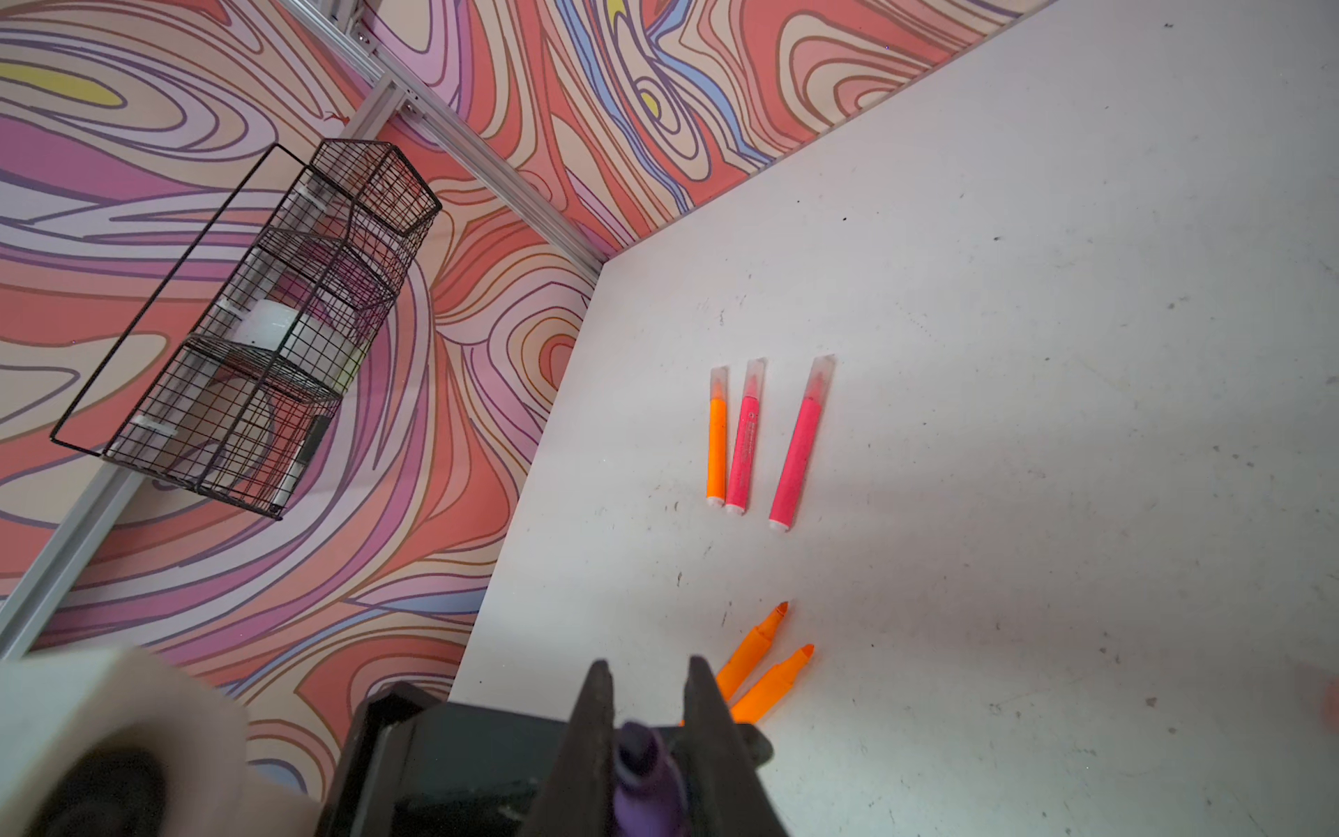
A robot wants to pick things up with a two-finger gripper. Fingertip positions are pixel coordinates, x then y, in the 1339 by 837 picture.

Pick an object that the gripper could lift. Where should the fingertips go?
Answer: [[697, 443], [778, 424]]

